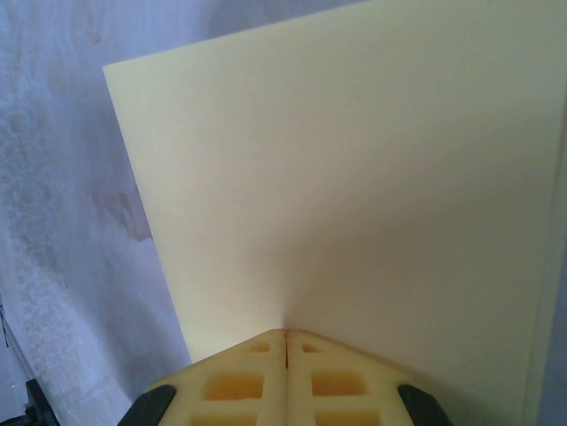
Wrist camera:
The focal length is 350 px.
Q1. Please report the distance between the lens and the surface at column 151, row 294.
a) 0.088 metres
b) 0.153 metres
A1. b

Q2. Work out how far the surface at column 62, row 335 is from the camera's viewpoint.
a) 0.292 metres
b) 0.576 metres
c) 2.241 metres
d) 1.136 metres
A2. a

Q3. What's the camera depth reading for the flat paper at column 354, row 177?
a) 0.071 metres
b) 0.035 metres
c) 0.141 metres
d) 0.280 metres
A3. a

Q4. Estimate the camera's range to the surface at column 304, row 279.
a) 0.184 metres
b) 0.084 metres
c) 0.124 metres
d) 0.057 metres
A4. b

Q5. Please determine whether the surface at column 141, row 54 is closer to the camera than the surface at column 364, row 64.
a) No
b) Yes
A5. a

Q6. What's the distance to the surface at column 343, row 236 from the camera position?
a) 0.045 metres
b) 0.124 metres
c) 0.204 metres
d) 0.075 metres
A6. d

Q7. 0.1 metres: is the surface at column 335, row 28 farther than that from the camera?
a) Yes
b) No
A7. b

